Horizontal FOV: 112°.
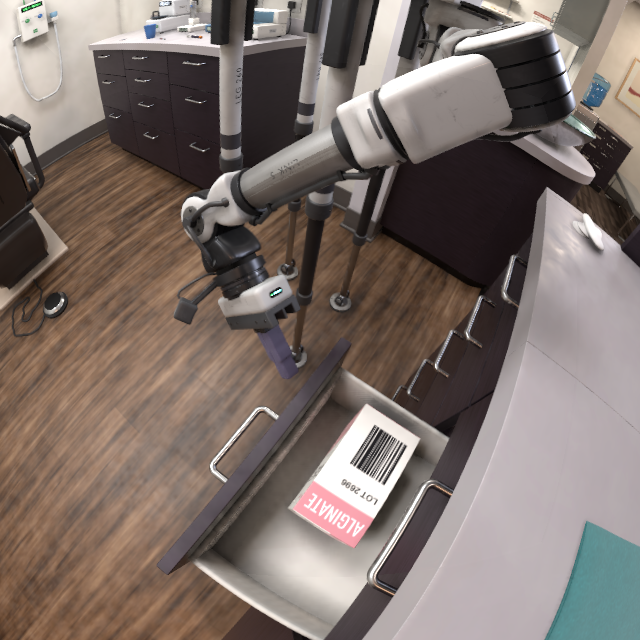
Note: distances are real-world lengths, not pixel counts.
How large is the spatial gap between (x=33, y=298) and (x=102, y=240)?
490mm

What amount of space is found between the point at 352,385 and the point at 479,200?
1153 millimetres

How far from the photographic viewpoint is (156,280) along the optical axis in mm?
1368

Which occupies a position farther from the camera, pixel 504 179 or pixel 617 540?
pixel 504 179

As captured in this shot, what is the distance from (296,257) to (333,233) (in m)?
0.271

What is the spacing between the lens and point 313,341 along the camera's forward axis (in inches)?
51.87

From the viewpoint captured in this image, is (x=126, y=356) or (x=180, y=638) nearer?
(x=180, y=638)

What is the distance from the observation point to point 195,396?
3.684ft

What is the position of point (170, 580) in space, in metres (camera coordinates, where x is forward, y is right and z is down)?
(0.755, -0.489, 0.853)

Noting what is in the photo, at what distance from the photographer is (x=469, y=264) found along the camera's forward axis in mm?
1471

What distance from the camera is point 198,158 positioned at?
56.70 inches

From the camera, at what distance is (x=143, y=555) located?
2.564 feet

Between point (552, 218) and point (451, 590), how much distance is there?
521 mm

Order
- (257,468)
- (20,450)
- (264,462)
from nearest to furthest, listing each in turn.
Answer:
(257,468)
(264,462)
(20,450)

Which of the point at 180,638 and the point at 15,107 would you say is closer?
the point at 180,638

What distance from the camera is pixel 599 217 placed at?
8.670ft

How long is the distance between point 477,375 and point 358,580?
1.193ft

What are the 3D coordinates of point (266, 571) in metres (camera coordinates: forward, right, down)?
(0.380, -0.079, 0.371)

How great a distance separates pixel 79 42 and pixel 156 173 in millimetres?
1411

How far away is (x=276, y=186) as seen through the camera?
11.60 inches

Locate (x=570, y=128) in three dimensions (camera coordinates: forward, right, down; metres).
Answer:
(0.808, 0.921, -0.704)

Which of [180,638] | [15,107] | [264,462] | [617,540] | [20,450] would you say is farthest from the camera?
[15,107]

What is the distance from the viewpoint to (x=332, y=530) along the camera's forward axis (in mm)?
331
